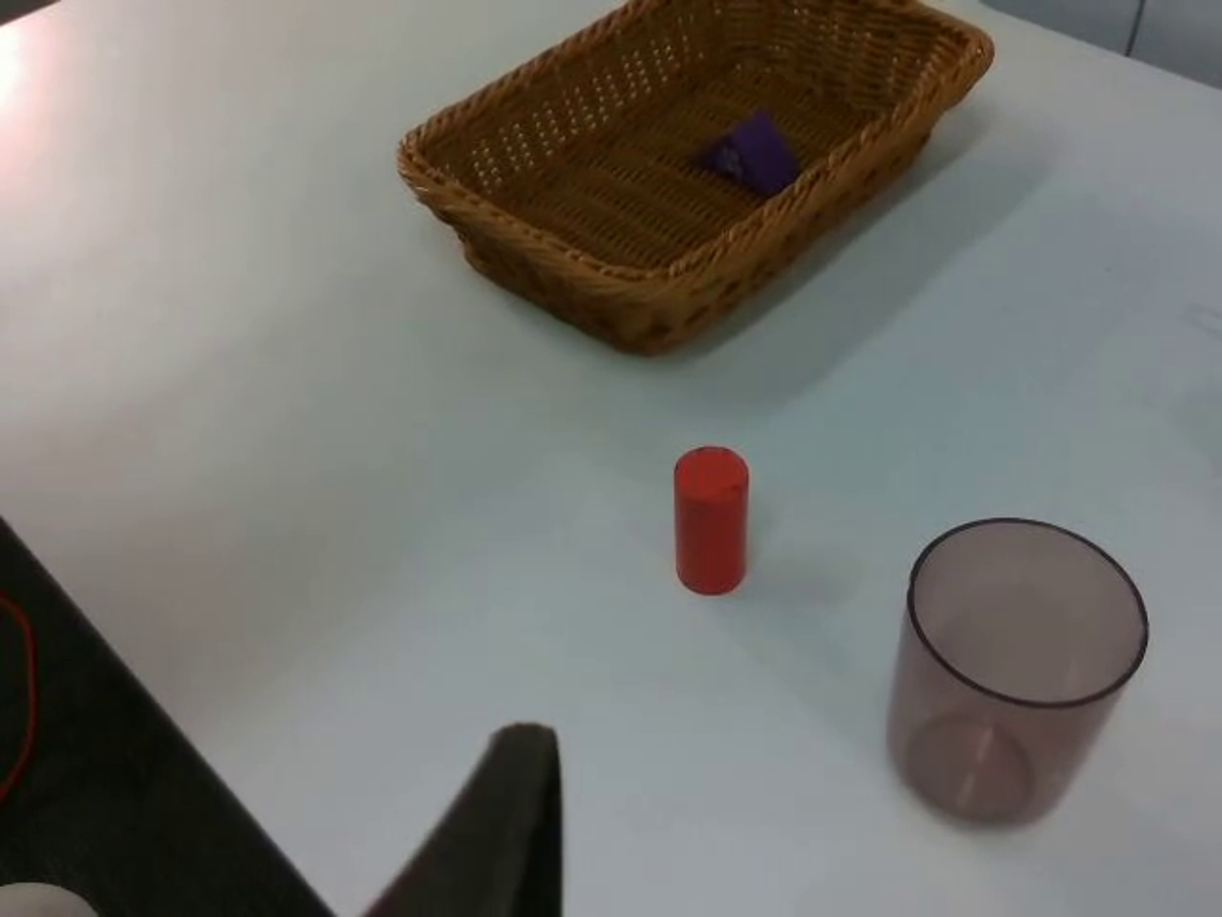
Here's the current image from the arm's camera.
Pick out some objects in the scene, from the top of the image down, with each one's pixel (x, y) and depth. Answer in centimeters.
1. purple block: [755, 153], 64.6 cm
2. brown wicker basket: [569, 180], 67.3 cm
3. red cylinder: [711, 484], 43.7 cm
4. translucent purple cup: [1020, 639], 39.4 cm

